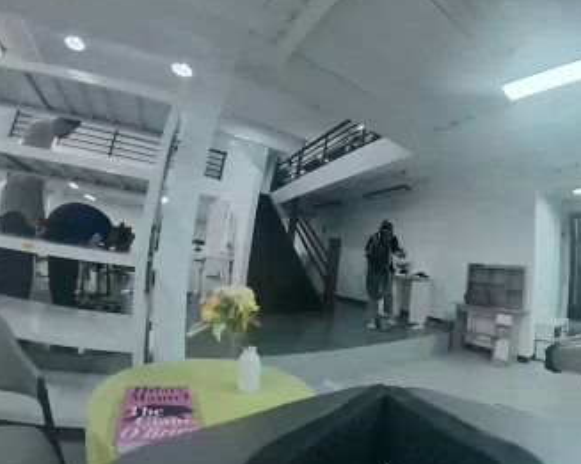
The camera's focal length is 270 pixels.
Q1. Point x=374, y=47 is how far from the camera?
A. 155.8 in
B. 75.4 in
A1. B

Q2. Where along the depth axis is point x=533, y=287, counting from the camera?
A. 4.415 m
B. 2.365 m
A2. B

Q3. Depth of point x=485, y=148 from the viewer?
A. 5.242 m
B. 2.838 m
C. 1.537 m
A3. B

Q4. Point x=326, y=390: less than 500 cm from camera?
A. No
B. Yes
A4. B

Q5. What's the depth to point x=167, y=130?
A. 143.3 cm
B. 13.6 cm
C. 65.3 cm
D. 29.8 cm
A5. A

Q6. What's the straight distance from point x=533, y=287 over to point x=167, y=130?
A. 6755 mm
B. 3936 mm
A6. B

